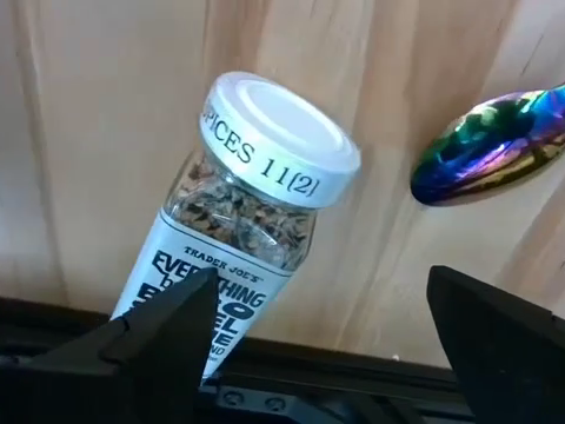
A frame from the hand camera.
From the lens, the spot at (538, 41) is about 4.3 inches away.
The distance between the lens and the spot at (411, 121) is 4.9 inches.
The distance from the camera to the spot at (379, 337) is 7.3 inches.
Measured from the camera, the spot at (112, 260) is 6.5 inches away.
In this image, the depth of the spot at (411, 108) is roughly 4.8 inches.
